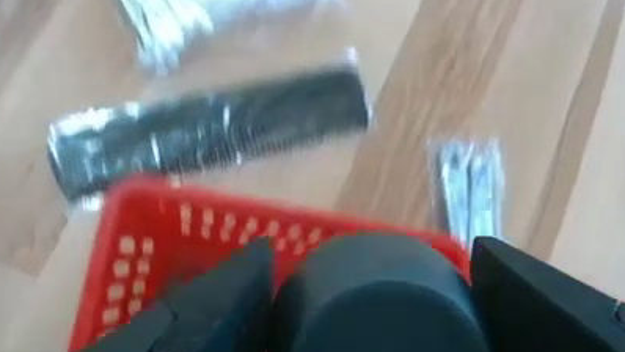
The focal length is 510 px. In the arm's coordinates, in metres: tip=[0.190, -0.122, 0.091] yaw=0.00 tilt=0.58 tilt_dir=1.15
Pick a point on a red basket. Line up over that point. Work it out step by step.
Red basket: at (176, 228)
Going straight down, the gripper lands at: (381, 260)
Offset right in the picture ≈ -0.046 m
Offset up in the picture ≈ 0.010 m
Picture right, in the arm's axes = (cos(yaw), sin(yaw)) = (cos(0.00), sin(0.00)) = (1.000, 0.000)
Picture up, in the arm's axes = (-sin(yaw), cos(yaw)) = (0.000, 1.000)
Move = offset right × picture right + offset up × picture up = -0.046 × (1.000, 0.000) + 0.010 × (0.000, 1.000) = (-0.046, 0.010) m
Goal = tip + move = (0.190, -0.122) + (-0.046, 0.010) = (0.144, -0.112) m
Length of the move = √((-0.046)² + 0.010²) = 0.047 m
Already lined up (within 0.02 m)? 0.047 ≥ 0.02, so no
